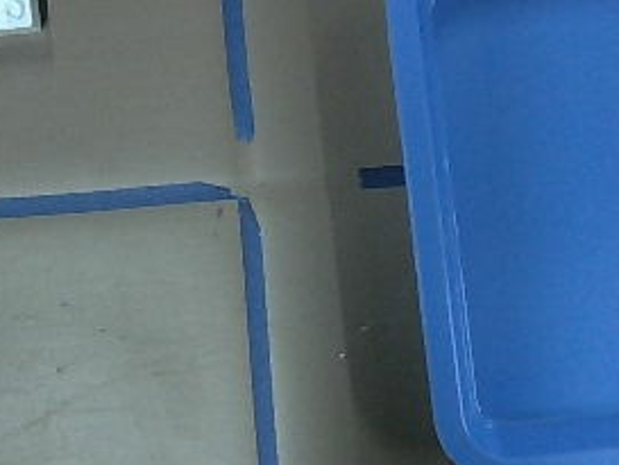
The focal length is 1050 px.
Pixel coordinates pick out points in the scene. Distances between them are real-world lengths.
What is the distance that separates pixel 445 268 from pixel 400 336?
0.051 meters

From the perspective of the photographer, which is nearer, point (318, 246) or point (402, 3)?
point (402, 3)

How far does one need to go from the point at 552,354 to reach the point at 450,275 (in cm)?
6.7

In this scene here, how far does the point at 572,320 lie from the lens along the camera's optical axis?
52.8 centimetres

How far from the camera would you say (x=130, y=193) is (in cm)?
52.5

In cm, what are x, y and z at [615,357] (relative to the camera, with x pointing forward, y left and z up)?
(52.9, -15.1, -6.2)

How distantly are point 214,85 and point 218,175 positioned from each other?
4.5cm

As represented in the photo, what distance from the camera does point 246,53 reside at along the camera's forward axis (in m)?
0.522

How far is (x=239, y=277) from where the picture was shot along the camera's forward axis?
527 mm

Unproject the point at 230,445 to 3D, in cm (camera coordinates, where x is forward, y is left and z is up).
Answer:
(53.1, 4.0, -10.8)

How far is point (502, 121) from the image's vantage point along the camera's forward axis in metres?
0.522

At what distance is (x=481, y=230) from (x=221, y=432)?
0.165m

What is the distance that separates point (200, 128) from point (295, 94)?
0.166 ft

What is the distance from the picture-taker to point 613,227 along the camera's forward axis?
52.5cm

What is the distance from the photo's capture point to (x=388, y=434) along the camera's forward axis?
0.532 meters

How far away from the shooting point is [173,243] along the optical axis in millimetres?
526

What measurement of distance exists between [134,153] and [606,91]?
235mm

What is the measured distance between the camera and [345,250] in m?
0.527

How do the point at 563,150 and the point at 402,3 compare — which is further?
the point at 563,150

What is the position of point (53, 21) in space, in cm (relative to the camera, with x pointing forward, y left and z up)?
(52.0, 12.8, 10.6)
